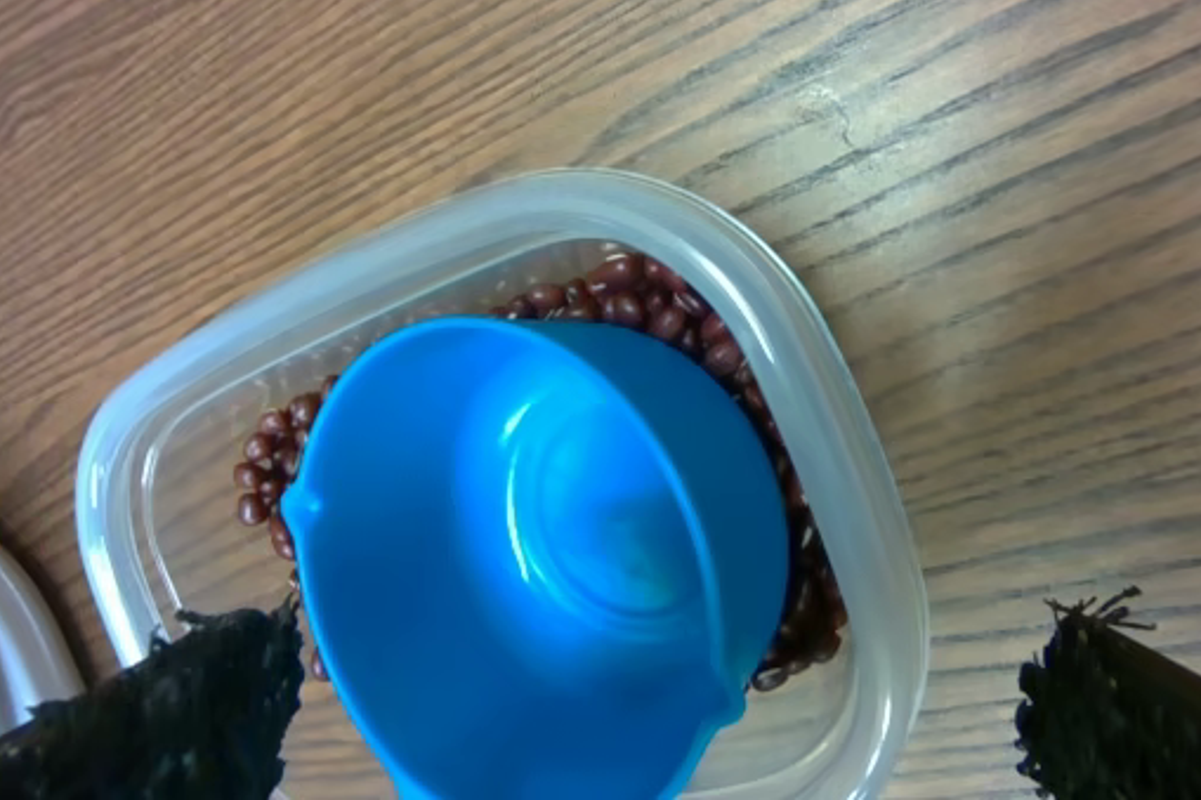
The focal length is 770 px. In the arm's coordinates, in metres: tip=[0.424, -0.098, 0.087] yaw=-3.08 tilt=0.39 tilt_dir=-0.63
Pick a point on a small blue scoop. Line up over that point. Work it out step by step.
Small blue scoop: at (541, 541)
Spot straight below the gripper: (715, 584)
Offset right in the image ≈ -0.049 m
Offset up in the image ≈ -0.016 m, after correcting for the viewing angle (in raw pixels, the point is above the landing spot)
Image right, in the arm's axes = (cos(yaw), sin(yaw)) = (cos(-3.08), sin(-3.08)) = (-0.998, -0.062)
Image up, in the arm's axes = (-sin(yaw), cos(yaw)) = (0.062, -0.998)
Move = offset right × image right + offset up × image up = -0.049 × (-0.998, -0.062) + (-0.016) × (0.062, -0.998) = (0.048, 0.019) m
Goal = tip + move = (0.424, -0.098) + (0.048, 0.019) = (0.472, -0.079) m
Length of the move = √(0.048² + 0.019²) = 0.052 m
Lined up to begin with (within 0.02 m)? 0.052 ≥ 0.02, so no
